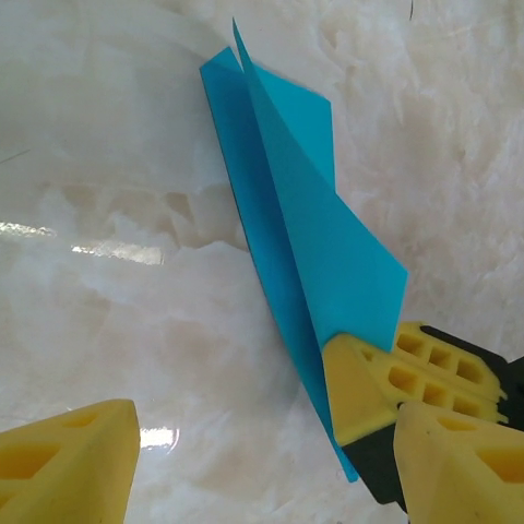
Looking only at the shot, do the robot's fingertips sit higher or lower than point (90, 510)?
higher
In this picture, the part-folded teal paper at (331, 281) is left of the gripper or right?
right
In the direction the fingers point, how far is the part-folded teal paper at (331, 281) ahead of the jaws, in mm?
66
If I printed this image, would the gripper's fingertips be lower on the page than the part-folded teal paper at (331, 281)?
yes
